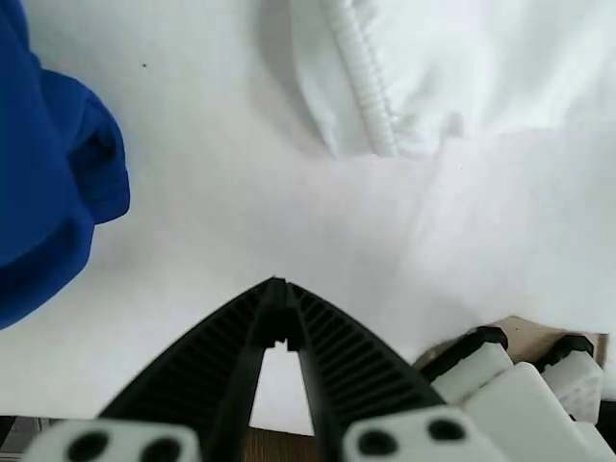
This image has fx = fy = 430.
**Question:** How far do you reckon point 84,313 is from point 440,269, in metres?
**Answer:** 0.160 m

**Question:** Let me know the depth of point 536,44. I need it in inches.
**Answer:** 6.1 in

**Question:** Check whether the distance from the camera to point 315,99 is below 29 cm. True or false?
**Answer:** True

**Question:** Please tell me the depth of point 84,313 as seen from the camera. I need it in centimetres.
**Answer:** 18.9 cm

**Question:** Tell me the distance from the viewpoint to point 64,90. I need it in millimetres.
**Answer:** 123 mm

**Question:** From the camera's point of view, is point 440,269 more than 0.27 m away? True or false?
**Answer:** False

